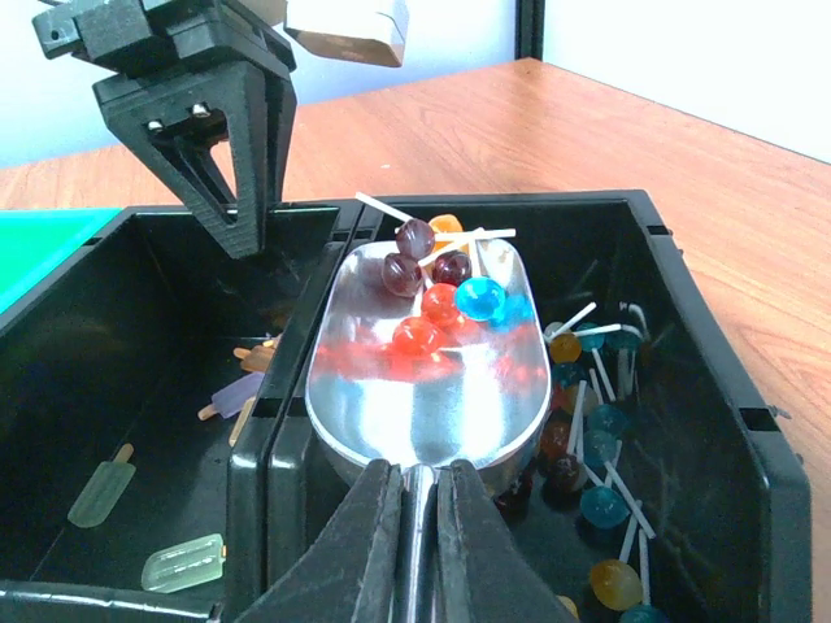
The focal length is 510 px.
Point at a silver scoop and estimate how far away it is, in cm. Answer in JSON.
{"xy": [469, 401], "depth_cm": 13.7}
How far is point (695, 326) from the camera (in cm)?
14.2
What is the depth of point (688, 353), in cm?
14.1
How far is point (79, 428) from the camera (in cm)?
20.5
